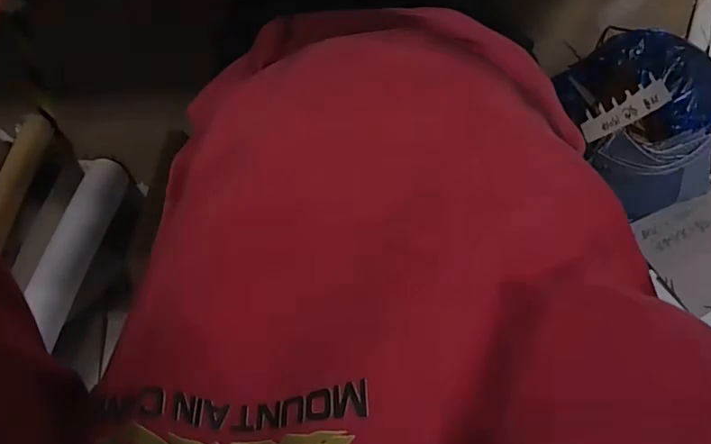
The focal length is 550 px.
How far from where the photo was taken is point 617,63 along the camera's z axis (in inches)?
48.50

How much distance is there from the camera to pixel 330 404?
0.157 meters

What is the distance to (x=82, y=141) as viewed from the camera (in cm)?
141.3

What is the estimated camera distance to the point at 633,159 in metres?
1.210

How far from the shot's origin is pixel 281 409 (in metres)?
0.162

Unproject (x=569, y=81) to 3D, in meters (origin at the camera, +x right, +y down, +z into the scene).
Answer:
(0.552, -0.344, 1.310)

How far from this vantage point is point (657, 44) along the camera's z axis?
1.200 meters

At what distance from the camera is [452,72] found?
307 mm

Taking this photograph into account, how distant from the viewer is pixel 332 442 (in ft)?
0.490

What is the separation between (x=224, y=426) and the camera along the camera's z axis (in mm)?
158

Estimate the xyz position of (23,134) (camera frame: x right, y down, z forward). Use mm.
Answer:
(-912, -190, 1310)

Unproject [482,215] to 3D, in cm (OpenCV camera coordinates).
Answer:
(5.6, -0.2, 24.3)
